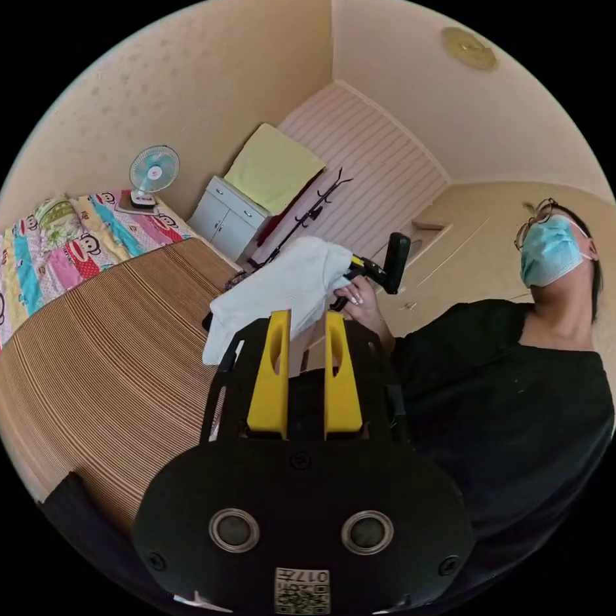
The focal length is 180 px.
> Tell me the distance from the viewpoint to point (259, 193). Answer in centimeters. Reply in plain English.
Relative to the camera, point (259, 193) sits at a depth of 161 cm.
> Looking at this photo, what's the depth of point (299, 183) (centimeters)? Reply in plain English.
The photo places point (299, 183) at a depth of 156 cm.
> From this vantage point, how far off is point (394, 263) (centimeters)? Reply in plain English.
The camera is separated from point (394, 263) by 32 cm.
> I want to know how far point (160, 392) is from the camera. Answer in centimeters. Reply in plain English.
Point (160, 392) has a depth from the camera of 38 cm.
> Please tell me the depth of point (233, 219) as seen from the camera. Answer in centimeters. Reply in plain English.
Point (233, 219) has a depth from the camera of 160 cm.
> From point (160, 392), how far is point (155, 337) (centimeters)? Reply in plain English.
The Euclidean distance from point (160, 392) to point (155, 337) measures 17 cm.
